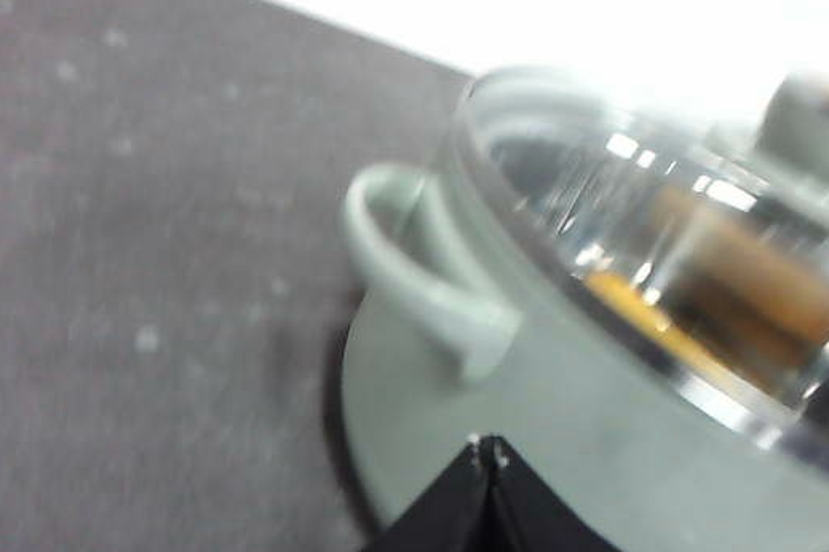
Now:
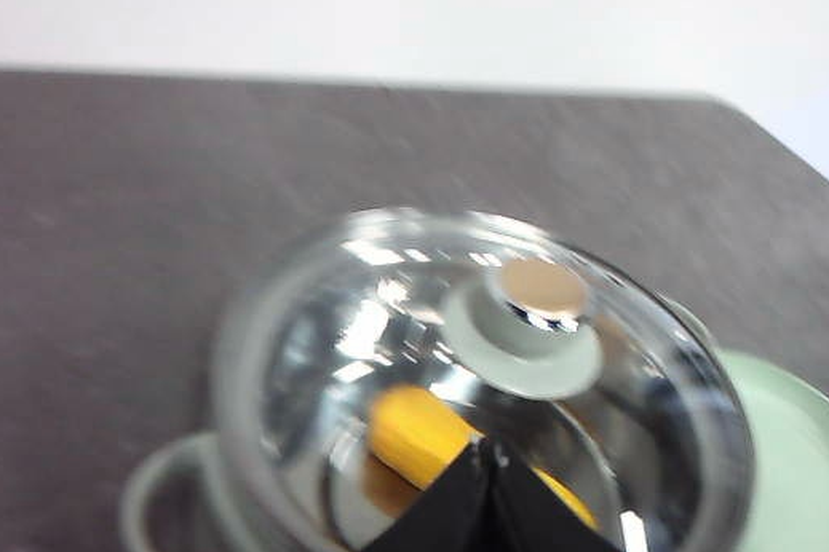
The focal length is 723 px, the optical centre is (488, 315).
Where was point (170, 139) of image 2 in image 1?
[358, 83]
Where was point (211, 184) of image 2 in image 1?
[390, 124]
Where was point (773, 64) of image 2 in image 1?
out of view
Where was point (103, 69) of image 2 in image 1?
[309, 21]
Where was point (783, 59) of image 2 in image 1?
out of view
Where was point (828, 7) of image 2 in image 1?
out of view
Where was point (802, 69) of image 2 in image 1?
out of view
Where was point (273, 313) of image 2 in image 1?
[500, 133]
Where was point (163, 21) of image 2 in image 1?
out of view
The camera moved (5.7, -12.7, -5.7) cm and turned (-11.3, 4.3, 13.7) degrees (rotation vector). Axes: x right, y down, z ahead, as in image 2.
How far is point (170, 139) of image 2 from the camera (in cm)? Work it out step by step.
Same point in image 1: (358, 83)
Lens distortion: small
With the camera's turn undone = (358, 83) rotated by (11.3, -4.3, -13.7) degrees = (212, -43)
Parallax in y = -43 - 139 = -182 px
Pixels from centre = -43 - 315 = -358 px
Depth = (focal length * move down - pixels from centre * move ahead) / parallax = (723 * (-12.7) - (-358) * (-5.7)) / (-182) = (-9182.1 - 2040.6) / (-182) = -11222.7 / (-182) = 61.7 cm
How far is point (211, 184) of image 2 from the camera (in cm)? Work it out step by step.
Same point in image 1: (390, 124)
Lens distortion: small
With the camera's turn undone = (390, 124) rotated by (11.3, -4.3, -13.7) degrees = (261, -3)
Parallax in y = -3 - 184 = -187 px
Pixels from centre = -3 - 315 = -318 px
Depth = (focal length * move down - pixels from centre * move ahead) / parallax = (723 * (-12.7) - (-318) * (-5.7)) / (-187) = (-9182.1 - 1812.6) / (-187) = -10994.7 / (-187) = 58.8 cm
